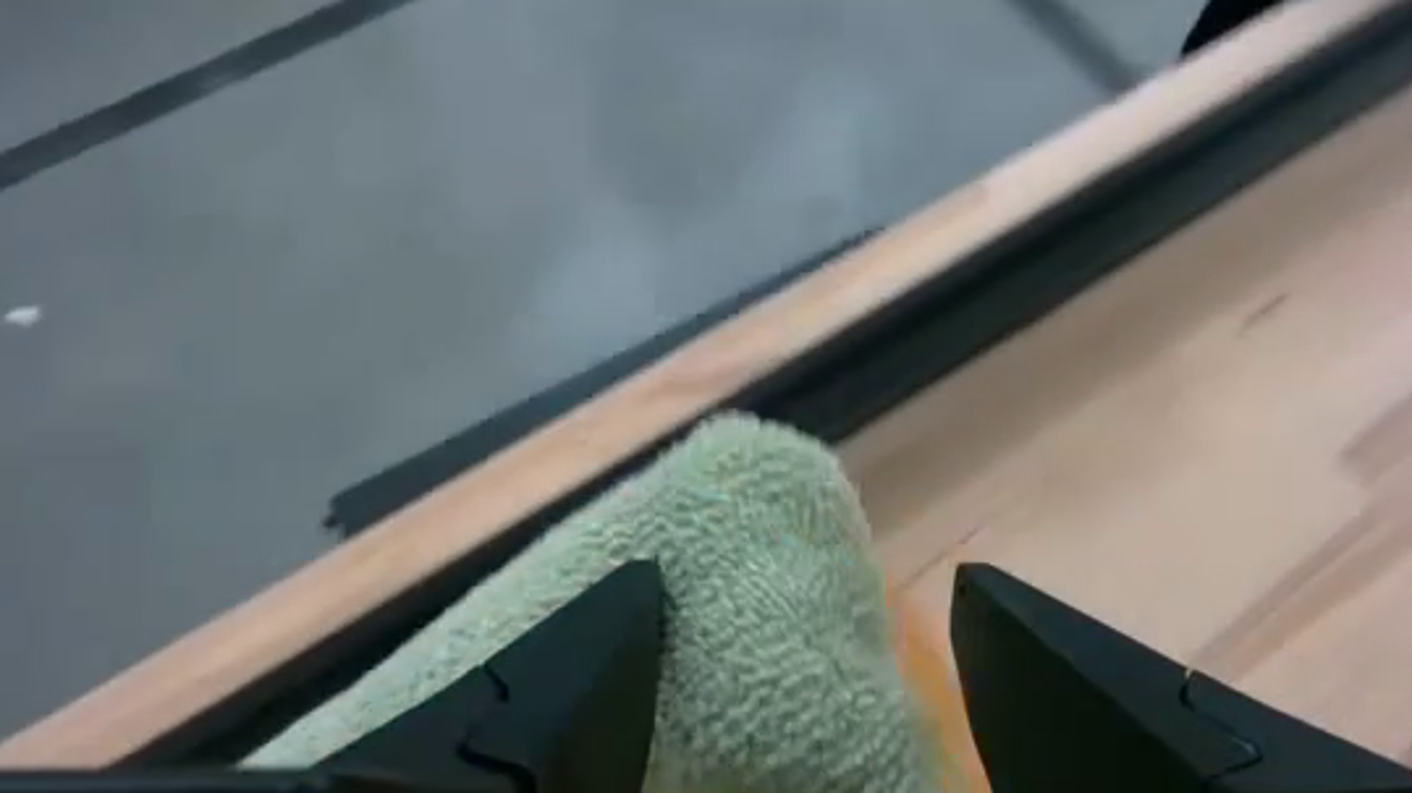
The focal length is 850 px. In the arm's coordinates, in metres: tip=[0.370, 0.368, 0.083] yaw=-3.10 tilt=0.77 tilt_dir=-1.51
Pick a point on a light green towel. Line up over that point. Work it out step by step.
Light green towel: pixel (753, 621)
Spot straight below the gripper: (823, 605)
Error right in the image ≈ -0.009 m
Error up in the image ≈ -0.005 m
Image right, in the arm's axes = (cos(yaw), sin(yaw)) = (cos(-3.10), sin(-3.10)) = (-0.999, -0.042)
Image up, in the arm's axes = (-sin(yaw), cos(yaw)) = (0.042, -0.999)
Move = error right * image right + error up * image up = -0.009 * (-0.999, -0.042) + (-0.005) * (0.042, -0.999) = (0.009, 0.005) m
Goal = tip + move = (0.370, 0.368) + (0.009, 0.005) = (0.379, 0.373) m
Length of the move = sqrt(0.009^2 + 0.005^2) = 0.010 m
Lined up already (within 0.02 m)? 0.010 < 0.02, so yes
